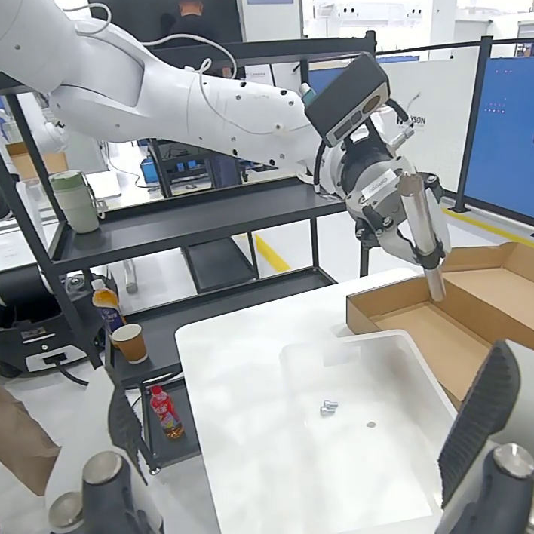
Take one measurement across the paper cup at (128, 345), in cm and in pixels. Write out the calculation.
Physical size ≈ 11.9 cm
Opposite edges: (124, 325), (133, 363)
Apparent size = sqrt((133 - 124)^2 + (363 - 325)^2) = 39 px
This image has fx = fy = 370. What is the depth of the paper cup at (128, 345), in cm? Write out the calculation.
Depth = focal length * physical size / apparent size = 370 * 11.9 / 39 = 112.9 cm
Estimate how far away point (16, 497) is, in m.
1.16
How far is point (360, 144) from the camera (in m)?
0.36
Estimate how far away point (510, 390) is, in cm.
8.1
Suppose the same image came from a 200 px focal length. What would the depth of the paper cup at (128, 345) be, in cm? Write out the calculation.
Depth = focal length * physical size / apparent size = 200 * 11.9 / 39 = 61.0 cm
